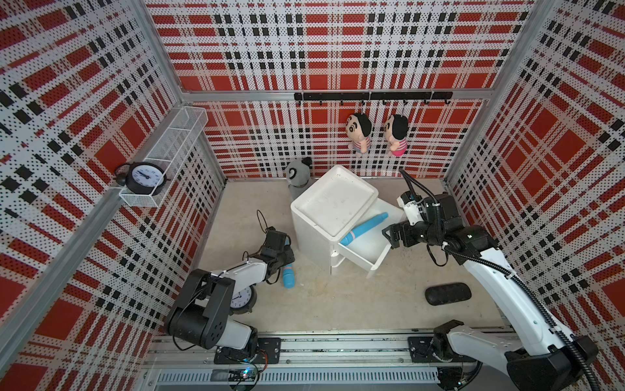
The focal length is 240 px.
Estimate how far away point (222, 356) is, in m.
0.736
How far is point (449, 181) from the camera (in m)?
1.257
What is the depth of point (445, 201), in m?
0.542
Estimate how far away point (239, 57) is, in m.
0.825
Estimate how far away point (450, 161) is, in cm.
119.3
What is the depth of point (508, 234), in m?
0.878
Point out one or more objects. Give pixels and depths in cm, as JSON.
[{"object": "plush doll pink shorts", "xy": [396, 126], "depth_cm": 95.4}, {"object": "black alarm clock in basket", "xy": [141, 178], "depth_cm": 64.7}, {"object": "plush doll blue shorts", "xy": [358, 125], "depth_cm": 93.1}]
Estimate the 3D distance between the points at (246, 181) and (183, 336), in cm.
92.9
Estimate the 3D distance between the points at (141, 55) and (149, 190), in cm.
44.9
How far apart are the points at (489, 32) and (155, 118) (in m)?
1.137
